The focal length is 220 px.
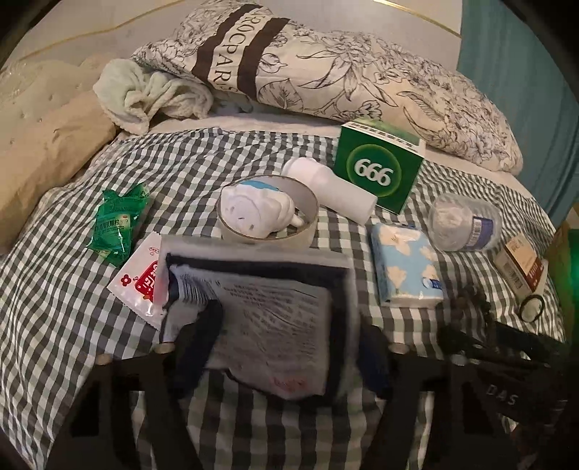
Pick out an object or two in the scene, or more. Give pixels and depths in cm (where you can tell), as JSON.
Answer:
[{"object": "white plug", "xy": [268, 213], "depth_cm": 14.9}, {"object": "green sachet", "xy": [118, 224], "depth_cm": 16.0}, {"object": "white bottle", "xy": [340, 195], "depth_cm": 19.8}, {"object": "teal curtain", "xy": [525, 72]}, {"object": "red-white sachet", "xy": [141, 286], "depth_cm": 14.5}, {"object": "pale towel", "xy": [145, 94], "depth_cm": 35.0}]

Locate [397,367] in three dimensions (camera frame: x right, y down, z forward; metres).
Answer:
(0.042, 0.043, 0.064)

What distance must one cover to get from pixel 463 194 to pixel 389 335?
0.300 metres

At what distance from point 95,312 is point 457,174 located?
0.558m

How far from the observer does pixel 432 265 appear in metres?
0.148

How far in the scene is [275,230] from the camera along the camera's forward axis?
154mm

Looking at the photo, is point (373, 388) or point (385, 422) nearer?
point (385, 422)

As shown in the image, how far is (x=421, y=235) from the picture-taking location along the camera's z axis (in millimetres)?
168

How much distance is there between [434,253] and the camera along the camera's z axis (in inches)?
7.09

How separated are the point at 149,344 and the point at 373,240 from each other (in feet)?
0.610

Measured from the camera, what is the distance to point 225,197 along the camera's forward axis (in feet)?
0.514

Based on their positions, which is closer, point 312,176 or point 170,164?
point 312,176

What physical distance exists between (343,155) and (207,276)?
189 mm

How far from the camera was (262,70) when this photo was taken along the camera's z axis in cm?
29.6

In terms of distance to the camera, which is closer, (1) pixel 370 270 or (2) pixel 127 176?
(1) pixel 370 270

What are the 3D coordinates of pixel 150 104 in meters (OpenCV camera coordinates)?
(-0.302, -0.331, 0.371)

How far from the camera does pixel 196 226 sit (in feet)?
0.628

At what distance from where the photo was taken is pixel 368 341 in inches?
3.14
